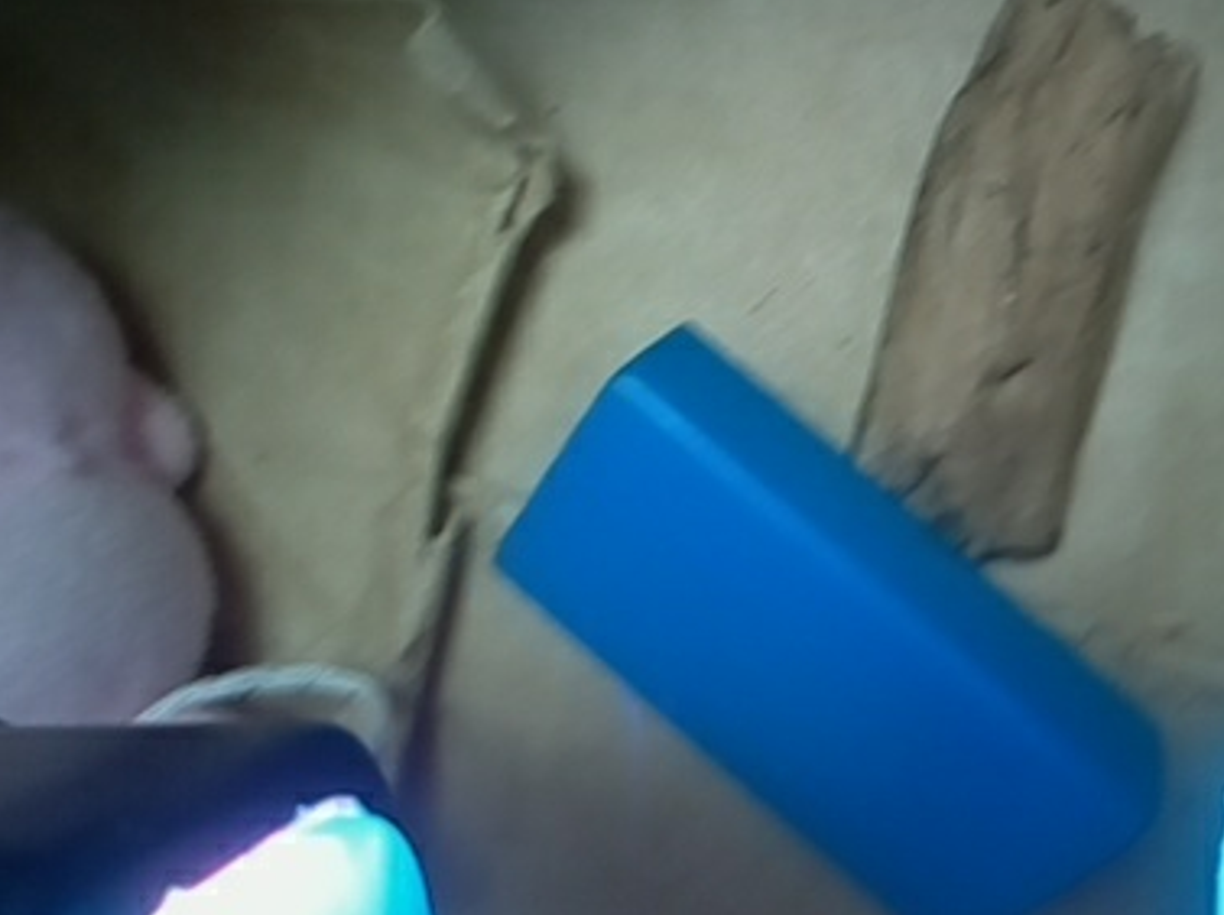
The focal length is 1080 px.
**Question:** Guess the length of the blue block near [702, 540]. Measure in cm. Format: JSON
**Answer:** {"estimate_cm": 6.0}

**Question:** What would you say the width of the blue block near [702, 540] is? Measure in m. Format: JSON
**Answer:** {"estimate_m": 0.029}

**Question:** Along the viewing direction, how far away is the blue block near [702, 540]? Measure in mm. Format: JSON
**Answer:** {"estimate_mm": 95}

